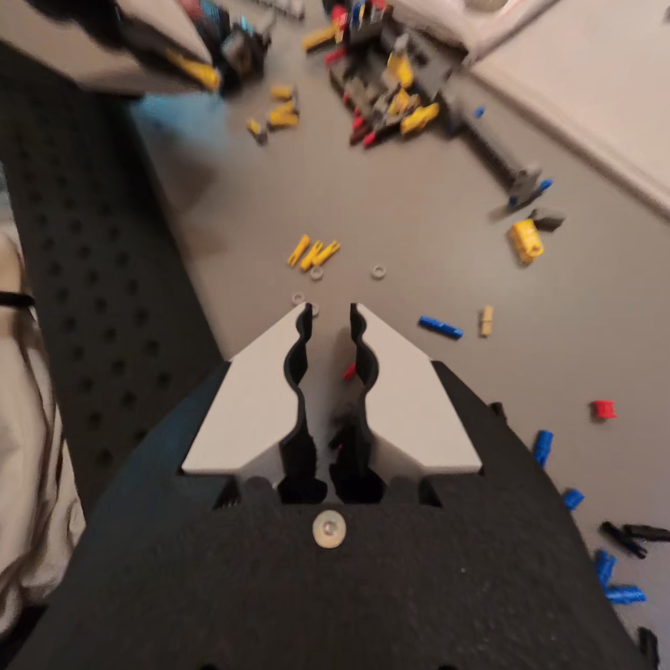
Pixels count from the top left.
Depth to the spot at (x=447, y=184), please.
177mm
Depth to the spot at (x=519, y=289), please.
157mm
Depth to the spot at (x=465, y=51), please.
194mm
